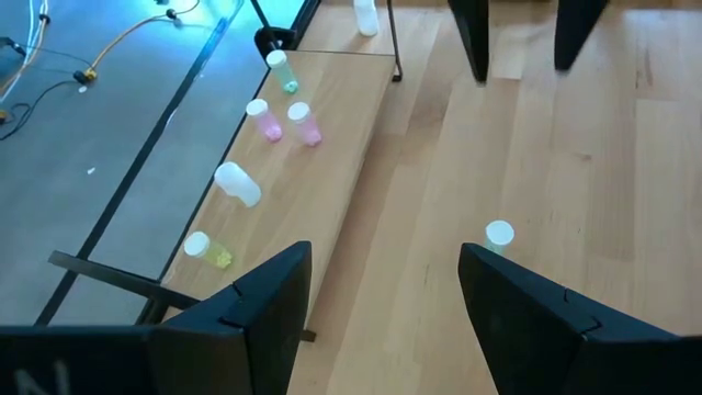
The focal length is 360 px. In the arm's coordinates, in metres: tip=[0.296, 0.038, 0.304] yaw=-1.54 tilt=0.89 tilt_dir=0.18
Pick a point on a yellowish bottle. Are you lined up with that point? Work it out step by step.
Yellowish bottle: pixel (203, 248)
Going straight down, the gripper lands at: (419, 365)
Error right in the image ≈ -0.214 m
Error up in the image ≈ 0.108 m
Image right, in the arm's axes = (cos(yaw), sin(yaw)) = (cos(-1.54), sin(-1.54)) = (0.031, -1.000)
Image up, in the arm's axes = (-sin(yaw), cos(yaw)) = (1.000, 0.031)
Move = error right * image right + error up * image up = -0.214 * (0.031, -1.000) + 0.108 * (1.000, 0.031) = (0.101, 0.217) m
Goal = tip + move = (0.296, 0.038) + (0.101, 0.217) = (0.397, 0.255) m
Length of the move = sqrt(0.101^2 + 0.217^2) = 0.239 m
Lined up (within 0.02 m)? 0.239 >= 0.02, so no
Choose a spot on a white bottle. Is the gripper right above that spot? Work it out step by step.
White bottle: pixel (233, 179)
Going straight down, the gripper lands at: (419, 365)
Error right in the image ≈ -0.192 m
Error up in the image ≈ 0.190 m
Image right, in the arm's axes = (cos(yaw), sin(yaw)) = (cos(-1.54), sin(-1.54)) = (0.031, -1.000)
Image up, in the arm's axes = (-sin(yaw), cos(yaw)) = (1.000, 0.031)
Move = error right * image right + error up * image up = -0.192 * (0.031, -1.000) + 0.190 * (1.000, 0.031) = (0.184, 0.198) m
Goal = tip + move = (0.296, 0.038) + (0.184, 0.198) = (0.480, 0.236) m
Length of the move = sqrt(0.184^2 + 0.198^2) = 0.270 m
Lined up (within 0.02 m)? 0.270 >= 0.02, so no
